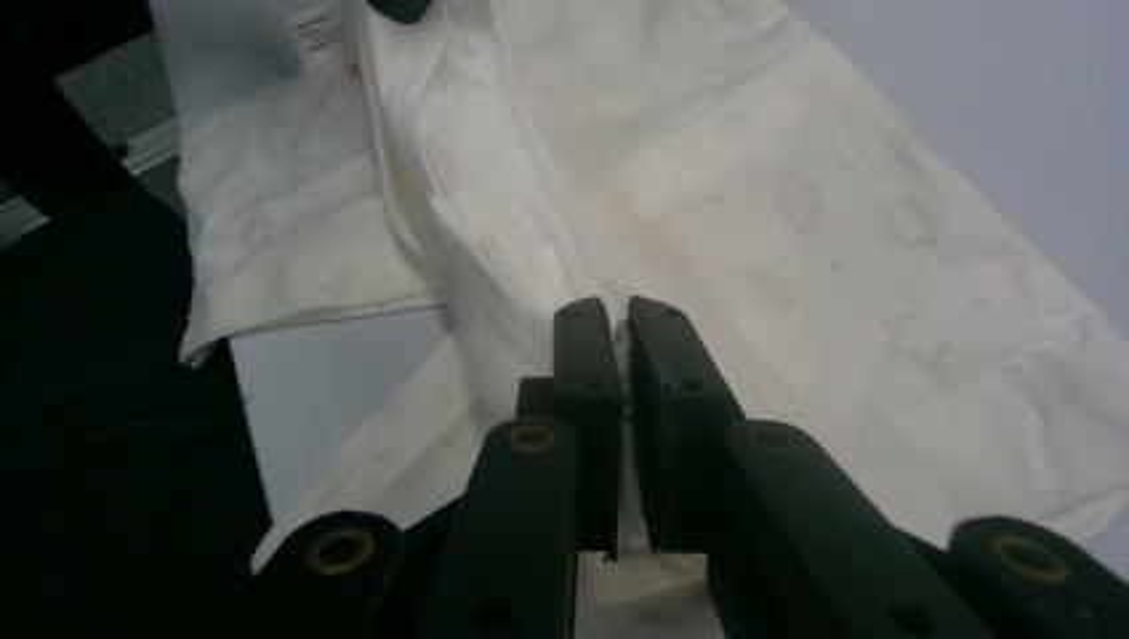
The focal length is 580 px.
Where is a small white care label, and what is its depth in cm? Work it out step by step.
Pixel: (323, 33)
Edge pixels: (297, 42), (337, 28)
Apparent span = √((337 - 297)² + (42 - 28)²) = 42 px
True span ≈ 2.0 cm
Distance from the camera = focal length · true span / apparent span = 580 · 2.0 / 42 = 27.6 cm
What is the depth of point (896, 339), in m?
0.169
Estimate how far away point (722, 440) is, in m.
0.074
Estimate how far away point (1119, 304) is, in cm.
16.3
